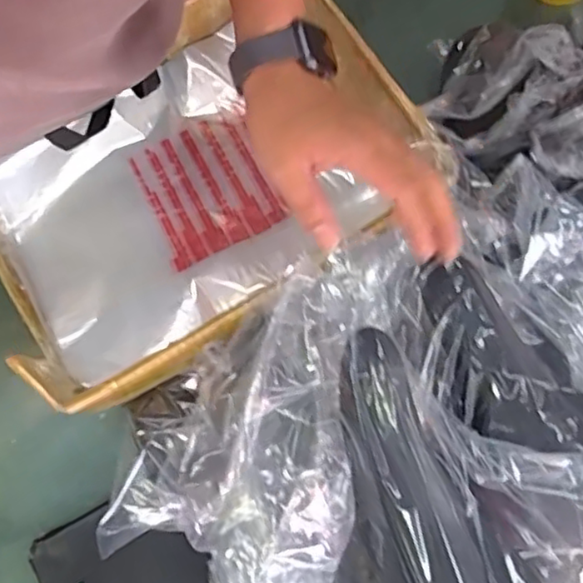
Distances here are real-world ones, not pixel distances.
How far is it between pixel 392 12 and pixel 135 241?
1.480ft

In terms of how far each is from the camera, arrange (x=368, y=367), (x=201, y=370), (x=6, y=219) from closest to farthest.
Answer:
(x=368, y=367) → (x=201, y=370) → (x=6, y=219)

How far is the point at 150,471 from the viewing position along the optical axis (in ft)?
2.133

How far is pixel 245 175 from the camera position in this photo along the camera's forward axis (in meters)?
0.713

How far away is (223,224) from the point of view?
70.6 cm

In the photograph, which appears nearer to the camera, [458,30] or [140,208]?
[140,208]

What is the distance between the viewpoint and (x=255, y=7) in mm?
432

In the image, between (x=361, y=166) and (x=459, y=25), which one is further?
(x=459, y=25)

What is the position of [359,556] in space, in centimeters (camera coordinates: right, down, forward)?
(4.7, 18.7, 49.2)

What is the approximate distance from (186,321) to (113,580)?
0.286 metres

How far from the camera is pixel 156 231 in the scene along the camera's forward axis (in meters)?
0.710

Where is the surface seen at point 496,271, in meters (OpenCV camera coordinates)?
(0.166, -0.018, 0.548)

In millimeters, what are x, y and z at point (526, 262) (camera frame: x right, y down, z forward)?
(194, -26, 557)

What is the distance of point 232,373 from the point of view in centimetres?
58.5

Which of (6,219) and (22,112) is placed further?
(6,219)

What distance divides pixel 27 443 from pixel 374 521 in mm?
452

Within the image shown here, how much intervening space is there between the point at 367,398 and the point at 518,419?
12.0 centimetres

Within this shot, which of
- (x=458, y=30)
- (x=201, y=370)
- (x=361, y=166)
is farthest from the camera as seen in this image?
(x=458, y=30)

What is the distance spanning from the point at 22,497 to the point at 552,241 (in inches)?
24.21

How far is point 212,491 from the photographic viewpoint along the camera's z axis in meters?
0.646

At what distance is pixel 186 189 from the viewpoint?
717 millimetres

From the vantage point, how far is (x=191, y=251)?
70.2cm

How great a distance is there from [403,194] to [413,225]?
2.2 centimetres
